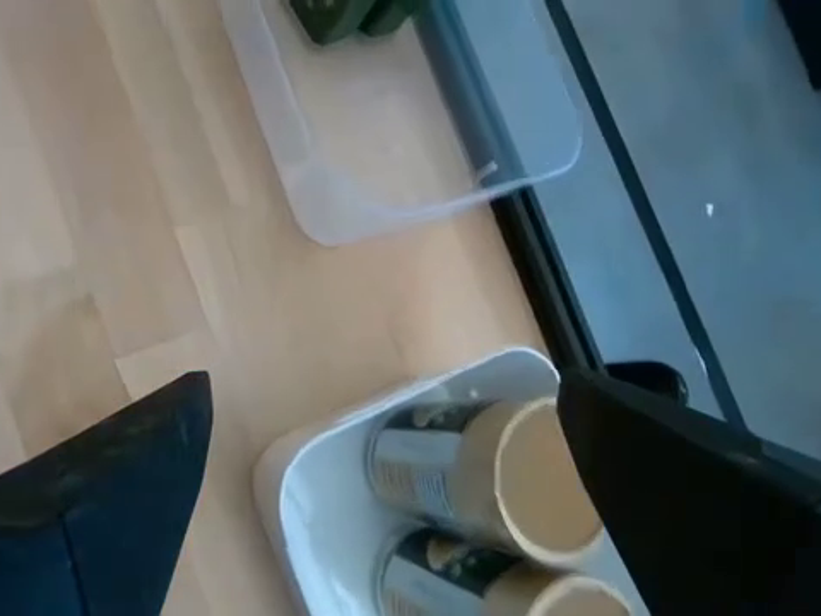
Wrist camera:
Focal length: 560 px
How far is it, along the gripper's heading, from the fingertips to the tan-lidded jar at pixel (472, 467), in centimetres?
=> 7.3 centimetres
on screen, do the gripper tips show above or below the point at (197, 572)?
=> above
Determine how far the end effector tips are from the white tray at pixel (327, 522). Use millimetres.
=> 190 millimetres
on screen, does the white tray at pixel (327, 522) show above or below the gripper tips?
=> below
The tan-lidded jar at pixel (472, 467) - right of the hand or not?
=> yes
